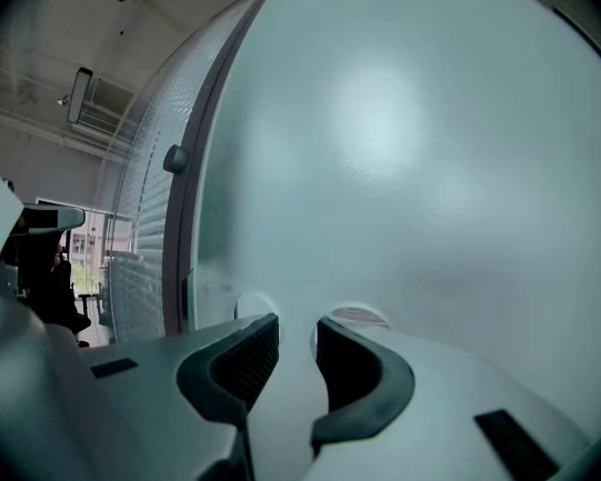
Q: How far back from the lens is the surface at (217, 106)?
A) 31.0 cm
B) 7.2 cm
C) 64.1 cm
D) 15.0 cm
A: D)
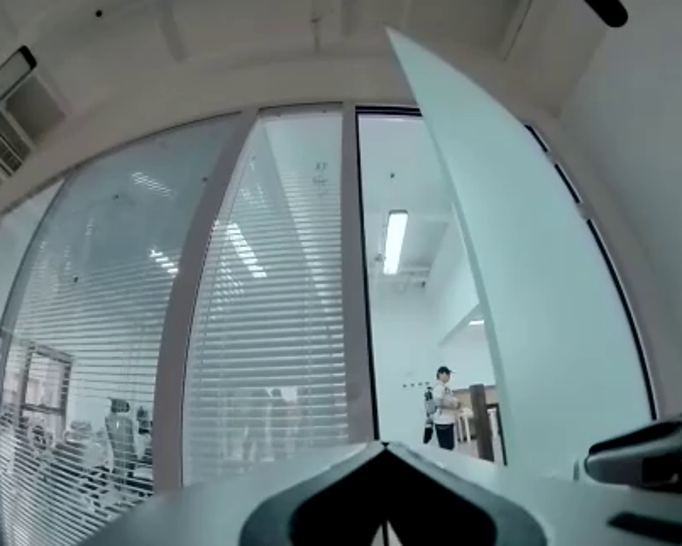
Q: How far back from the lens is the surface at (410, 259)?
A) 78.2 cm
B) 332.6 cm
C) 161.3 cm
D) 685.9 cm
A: B)
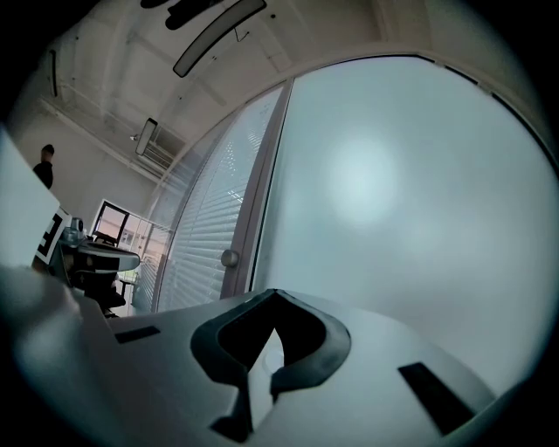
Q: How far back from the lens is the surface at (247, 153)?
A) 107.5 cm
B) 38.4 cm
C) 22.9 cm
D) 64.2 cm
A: B)
